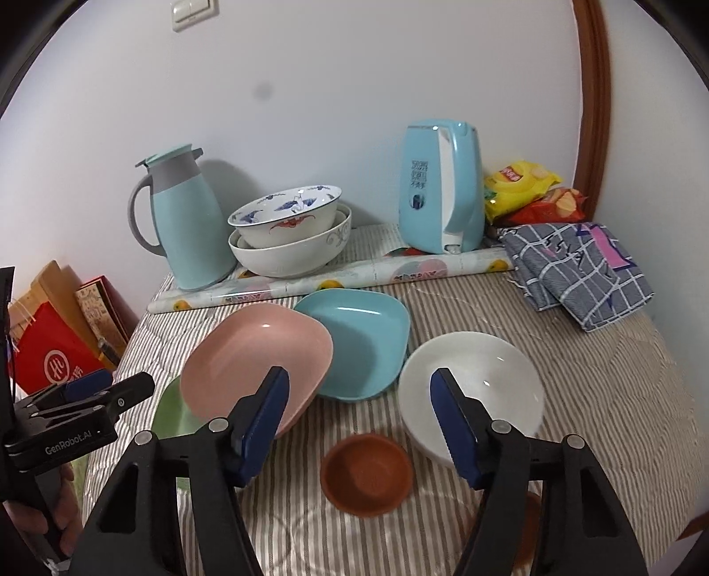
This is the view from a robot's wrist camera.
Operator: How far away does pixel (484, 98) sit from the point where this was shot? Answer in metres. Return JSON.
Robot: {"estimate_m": 0.366}
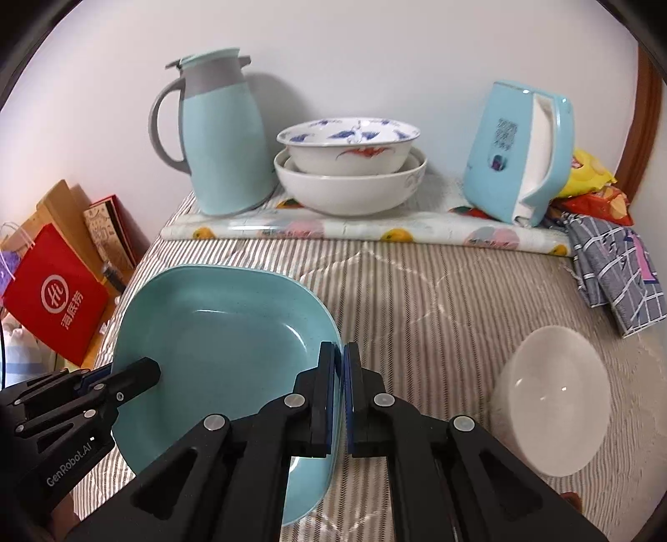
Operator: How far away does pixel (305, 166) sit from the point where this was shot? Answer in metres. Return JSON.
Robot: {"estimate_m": 0.262}
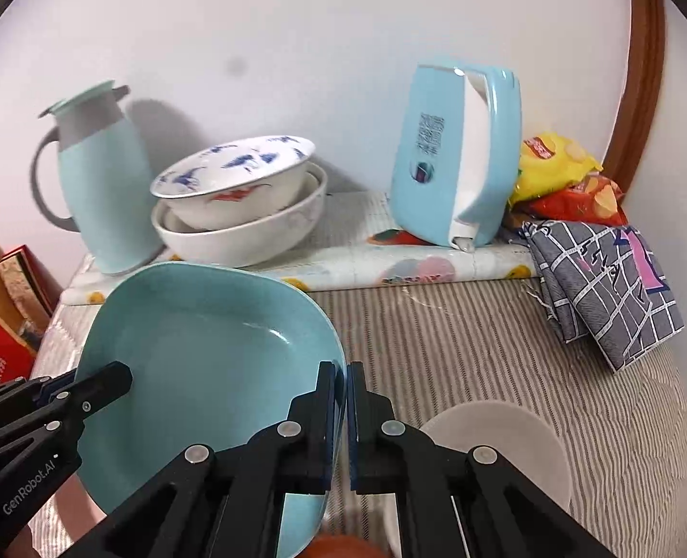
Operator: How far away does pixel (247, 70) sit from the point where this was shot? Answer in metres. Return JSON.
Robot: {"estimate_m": 0.285}
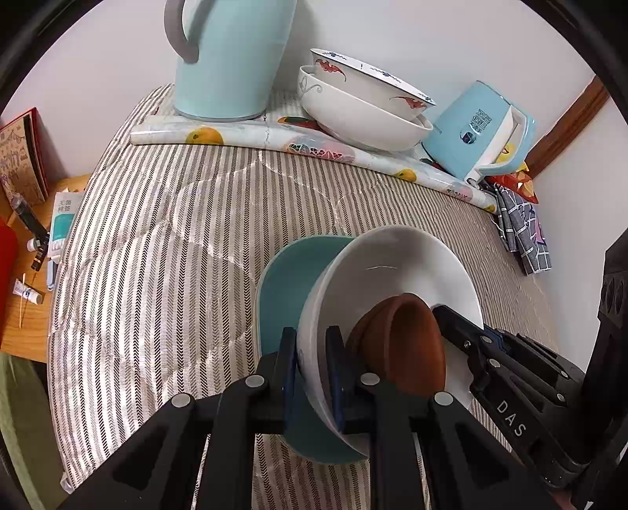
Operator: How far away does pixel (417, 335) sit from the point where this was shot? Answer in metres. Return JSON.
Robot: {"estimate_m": 0.128}
